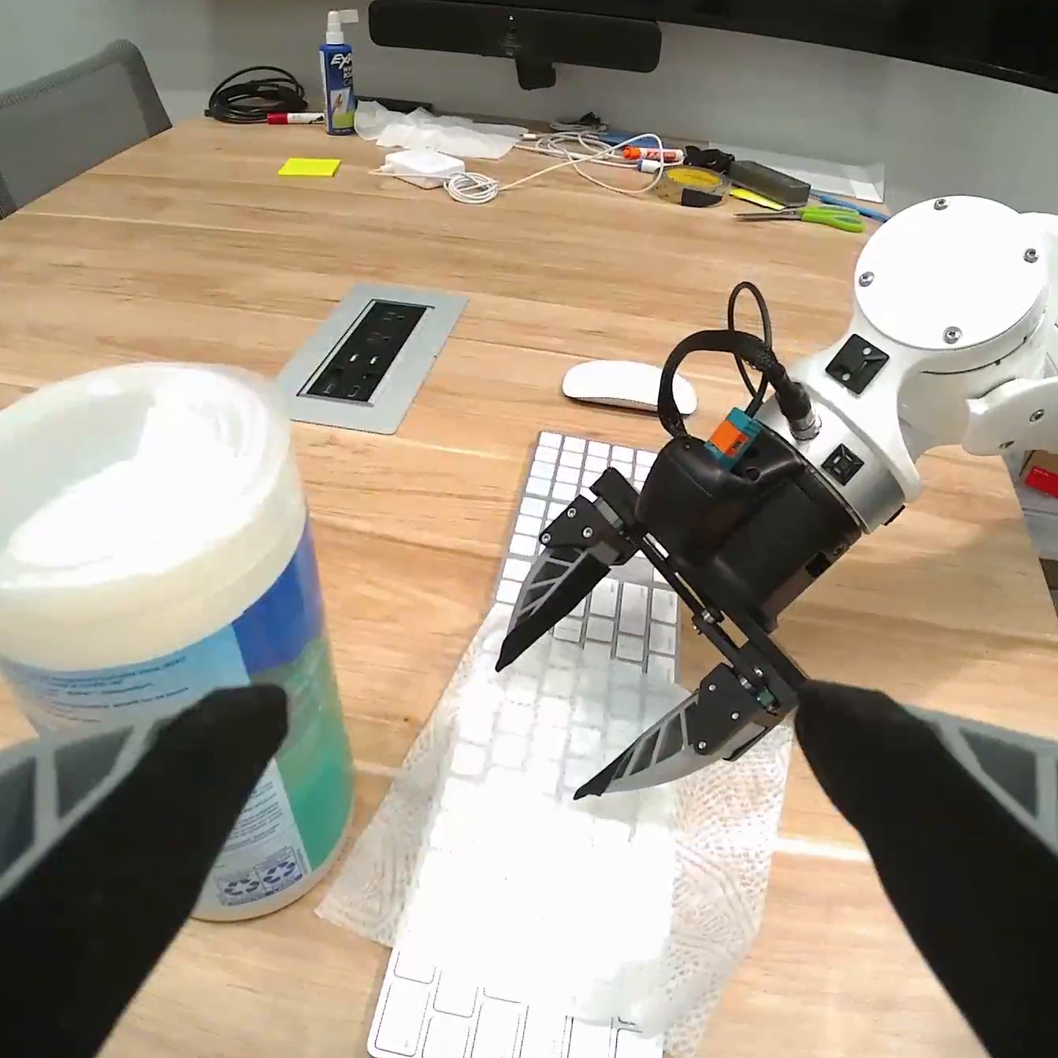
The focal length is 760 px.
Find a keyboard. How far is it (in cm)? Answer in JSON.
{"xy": [530, 940], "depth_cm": 30.9}
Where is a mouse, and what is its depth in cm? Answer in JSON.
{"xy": [629, 386], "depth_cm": 64.0}
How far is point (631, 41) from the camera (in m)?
1.103
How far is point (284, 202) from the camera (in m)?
0.953
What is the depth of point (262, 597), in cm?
21.3
